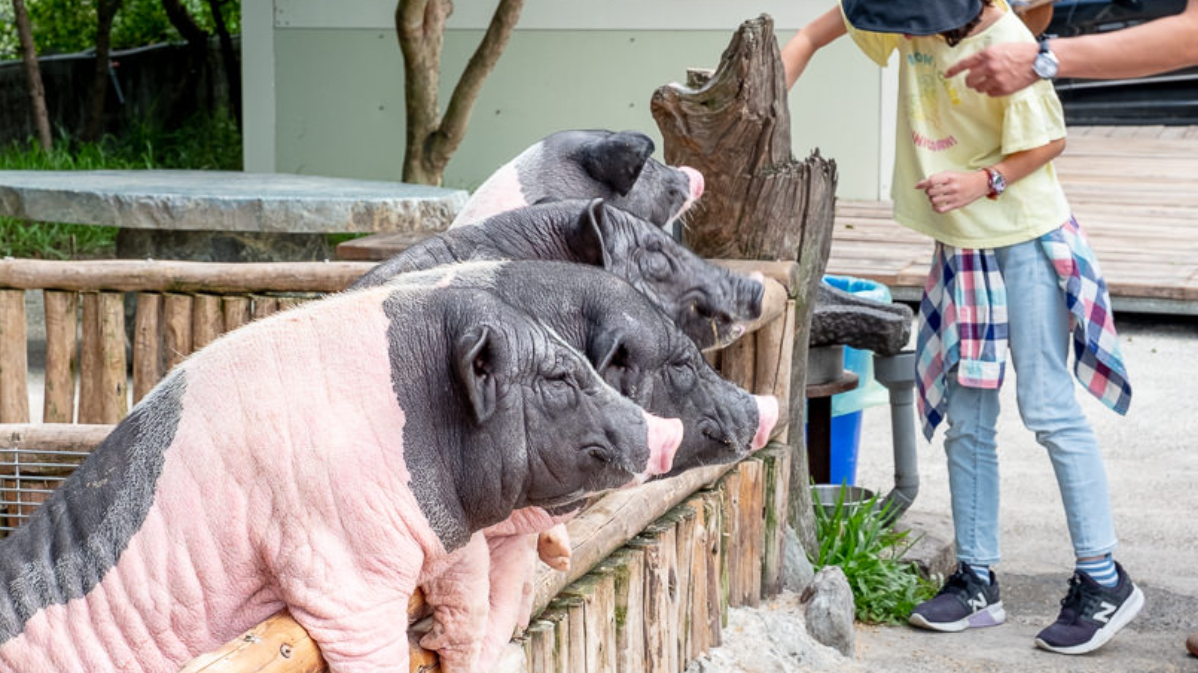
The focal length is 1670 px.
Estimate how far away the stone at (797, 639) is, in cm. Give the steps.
Endpoints: (763, 610), (828, 668)
True size ≈ 24.2 cm
Size in the image = √((828 − 763)² + (668 − 610)²) = 87 px
Distance from the camera = focal length × true size ÷ size in the image = 1670 × 24.2 ÷ 87 = 464.5 cm
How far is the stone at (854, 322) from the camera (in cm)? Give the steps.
Endpoints: (813, 312), (912, 325)
True size ≈ 31.7 cm
Size in the image = √((912 − 813)² + (325 − 312)²) = 100 px
Distance from the camera = focal length × true size ÷ size in the image = 1670 × 31.7 ÷ 100 = 529.4 cm
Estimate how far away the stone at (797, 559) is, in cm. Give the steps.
Endpoints: (790, 526), (785, 591)
True size ≈ 19.5 cm
Size in the image = √((790 − 785)² + (591 − 526)²) = 65 px
Distance from the camera = focal length × true size ÷ size in the image = 1670 × 19.5 ÷ 65 = 501.0 cm
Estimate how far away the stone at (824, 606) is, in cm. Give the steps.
Endpoints: (832, 566), (846, 657)
True size ≈ 25.9 cm
Size in the image = √((846 − 832)² + (657 − 566)²) = 92 px
Distance from the camera = focal length × true size ÷ size in the image = 1670 × 25.9 ÷ 92 = 470.1 cm
